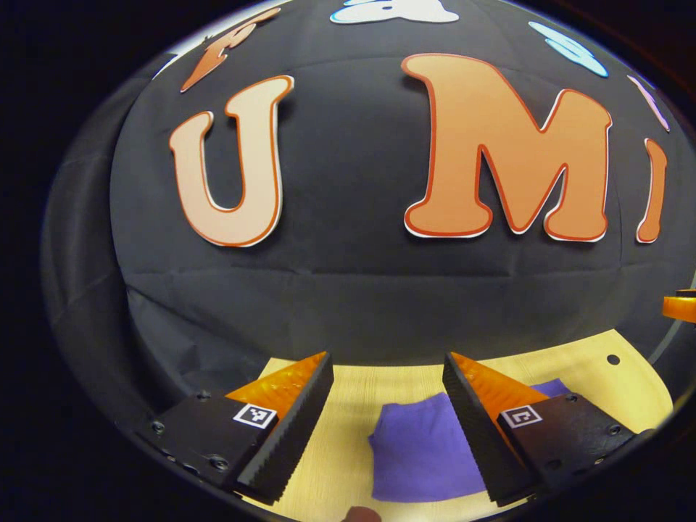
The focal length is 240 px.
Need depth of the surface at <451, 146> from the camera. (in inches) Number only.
9.9
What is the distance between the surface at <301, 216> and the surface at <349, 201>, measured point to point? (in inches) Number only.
3.1
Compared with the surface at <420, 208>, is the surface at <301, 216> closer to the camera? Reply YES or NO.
NO
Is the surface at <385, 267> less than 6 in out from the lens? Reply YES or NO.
NO
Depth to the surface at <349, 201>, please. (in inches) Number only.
12.9
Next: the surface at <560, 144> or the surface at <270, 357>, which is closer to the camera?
surface at <560, 144>
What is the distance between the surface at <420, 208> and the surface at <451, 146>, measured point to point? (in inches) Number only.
4.3
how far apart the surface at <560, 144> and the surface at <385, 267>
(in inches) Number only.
14.8
